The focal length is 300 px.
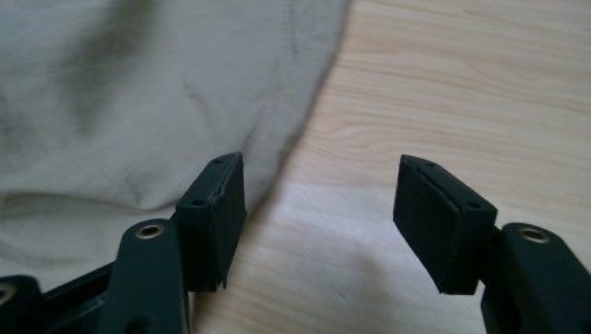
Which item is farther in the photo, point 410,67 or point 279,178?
point 410,67

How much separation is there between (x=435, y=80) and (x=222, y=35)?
14.3cm

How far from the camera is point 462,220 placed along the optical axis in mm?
69

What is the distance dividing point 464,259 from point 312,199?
0.248 ft

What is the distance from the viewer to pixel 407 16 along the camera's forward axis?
219mm

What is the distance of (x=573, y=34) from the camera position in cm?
20.0

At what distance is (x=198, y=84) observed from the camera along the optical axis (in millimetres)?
183

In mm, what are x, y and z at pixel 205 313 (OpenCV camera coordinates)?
(-34, 56, 115)

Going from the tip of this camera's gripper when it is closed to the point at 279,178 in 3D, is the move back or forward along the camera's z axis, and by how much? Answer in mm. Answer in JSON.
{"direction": "forward", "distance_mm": 35}

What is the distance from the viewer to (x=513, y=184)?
141 millimetres

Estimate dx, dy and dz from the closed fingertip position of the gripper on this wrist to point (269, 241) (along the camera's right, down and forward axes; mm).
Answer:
(-20, 26, 18)

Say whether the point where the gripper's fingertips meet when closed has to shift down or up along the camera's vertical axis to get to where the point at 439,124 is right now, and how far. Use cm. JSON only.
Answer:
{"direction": "up", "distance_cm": 2.9}

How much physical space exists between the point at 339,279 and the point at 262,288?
0.031 meters

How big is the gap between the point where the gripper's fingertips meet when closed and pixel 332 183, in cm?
3.3

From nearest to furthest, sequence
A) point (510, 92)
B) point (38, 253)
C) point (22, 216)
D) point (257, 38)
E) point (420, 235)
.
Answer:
point (420, 235), point (38, 253), point (22, 216), point (510, 92), point (257, 38)

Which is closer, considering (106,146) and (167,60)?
(106,146)

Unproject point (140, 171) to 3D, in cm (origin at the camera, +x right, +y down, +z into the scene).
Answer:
(-7.3, 0.2, 14.3)

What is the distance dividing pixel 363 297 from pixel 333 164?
0.062 metres

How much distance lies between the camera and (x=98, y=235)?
0.380ft

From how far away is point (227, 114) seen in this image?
16.9cm

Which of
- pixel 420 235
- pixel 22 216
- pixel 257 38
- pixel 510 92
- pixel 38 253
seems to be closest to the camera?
pixel 420 235

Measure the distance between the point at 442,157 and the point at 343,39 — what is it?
0.353ft

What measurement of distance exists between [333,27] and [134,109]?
143mm

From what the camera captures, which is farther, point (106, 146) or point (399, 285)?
point (106, 146)

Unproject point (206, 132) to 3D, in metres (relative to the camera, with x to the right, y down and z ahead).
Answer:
(-0.047, -0.018, 0.163)

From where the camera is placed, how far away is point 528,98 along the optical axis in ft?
0.558

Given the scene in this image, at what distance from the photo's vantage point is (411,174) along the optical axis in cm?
9.2
